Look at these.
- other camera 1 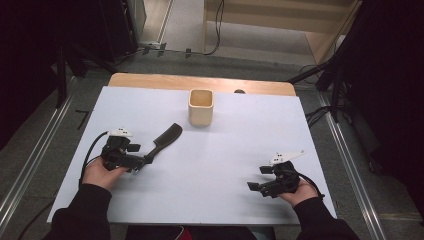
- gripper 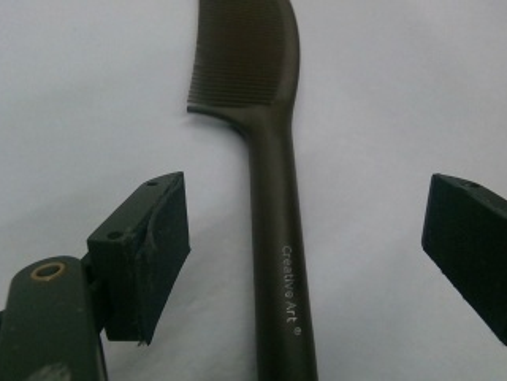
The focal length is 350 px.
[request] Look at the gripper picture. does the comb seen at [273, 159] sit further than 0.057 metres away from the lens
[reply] yes
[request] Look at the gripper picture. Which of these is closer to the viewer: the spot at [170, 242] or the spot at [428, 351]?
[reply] the spot at [170, 242]
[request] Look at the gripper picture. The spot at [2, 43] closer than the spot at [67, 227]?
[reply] no
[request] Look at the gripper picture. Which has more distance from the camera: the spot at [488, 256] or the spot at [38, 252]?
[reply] the spot at [38, 252]
